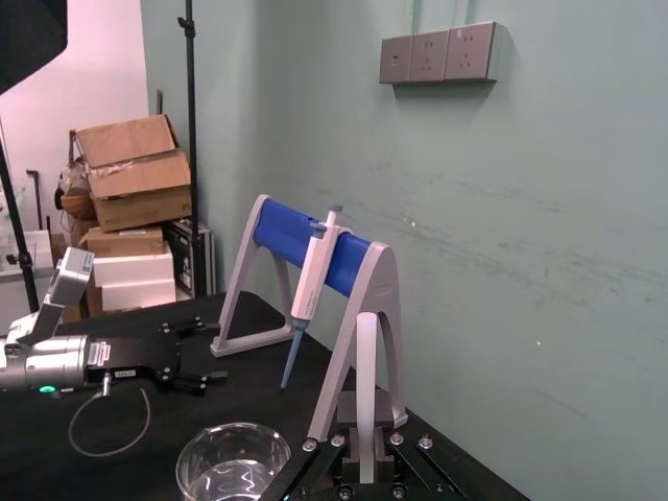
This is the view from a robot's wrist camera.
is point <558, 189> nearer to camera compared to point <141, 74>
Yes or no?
Yes.
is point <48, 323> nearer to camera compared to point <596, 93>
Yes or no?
Yes.
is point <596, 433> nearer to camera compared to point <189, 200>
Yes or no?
Yes.
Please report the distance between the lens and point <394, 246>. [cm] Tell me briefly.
Somewhere near 94.2cm.
